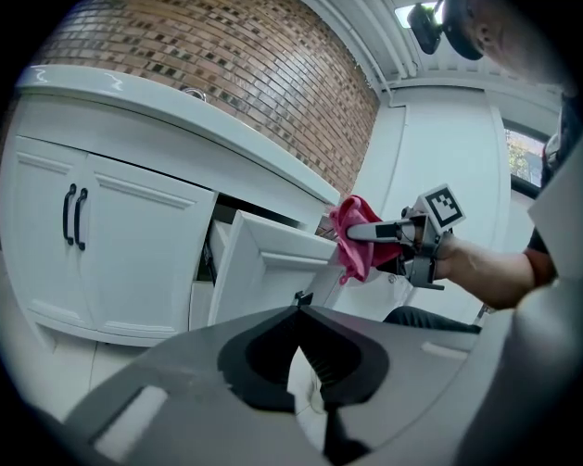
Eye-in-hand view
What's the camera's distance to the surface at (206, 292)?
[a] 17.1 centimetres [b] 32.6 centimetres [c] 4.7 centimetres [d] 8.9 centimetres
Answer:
b
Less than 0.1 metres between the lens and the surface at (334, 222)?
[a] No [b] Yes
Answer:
a
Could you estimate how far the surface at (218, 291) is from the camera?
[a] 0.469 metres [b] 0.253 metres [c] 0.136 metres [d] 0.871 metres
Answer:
c
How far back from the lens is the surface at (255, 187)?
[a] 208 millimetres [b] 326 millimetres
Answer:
b
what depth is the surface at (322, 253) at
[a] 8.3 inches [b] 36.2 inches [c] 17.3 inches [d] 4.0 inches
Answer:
a
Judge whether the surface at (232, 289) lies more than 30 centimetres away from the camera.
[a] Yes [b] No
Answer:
b
